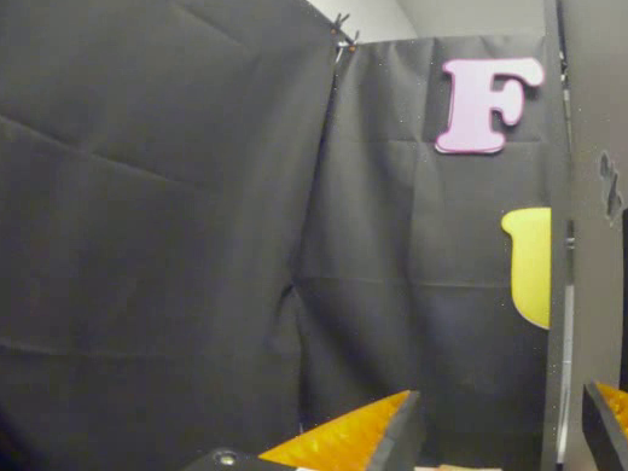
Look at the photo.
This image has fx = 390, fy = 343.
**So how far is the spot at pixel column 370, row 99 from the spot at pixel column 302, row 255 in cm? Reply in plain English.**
The distance separating the spot at pixel column 370, row 99 and the spot at pixel column 302, row 255 is roughly 53.0 cm.

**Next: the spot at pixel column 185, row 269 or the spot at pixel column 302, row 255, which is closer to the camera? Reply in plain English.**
Of the two, the spot at pixel column 185, row 269 and the spot at pixel column 302, row 255, the one nearest the camera is the spot at pixel column 185, row 269.

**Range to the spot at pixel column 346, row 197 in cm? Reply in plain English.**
The distance between the camera and the spot at pixel column 346, row 197 comes out to 100.0 cm.

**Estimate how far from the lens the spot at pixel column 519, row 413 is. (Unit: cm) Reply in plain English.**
The spot at pixel column 519, row 413 is at a depth of 70.1 cm.

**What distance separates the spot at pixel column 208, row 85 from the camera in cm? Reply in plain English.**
In camera coordinates, the spot at pixel column 208, row 85 has a depth of 83.8 cm.

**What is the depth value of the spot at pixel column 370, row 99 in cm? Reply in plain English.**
The depth of the spot at pixel column 370, row 99 is 105.4 cm.

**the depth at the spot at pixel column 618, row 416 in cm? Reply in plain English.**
The camera is separated from the spot at pixel column 618, row 416 by 8.3 cm.

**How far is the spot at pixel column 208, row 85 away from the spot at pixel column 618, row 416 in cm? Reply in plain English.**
In the real scene, the spot at pixel column 208, row 85 and the spot at pixel column 618, row 416 are separated by 94.9 cm, point to point.

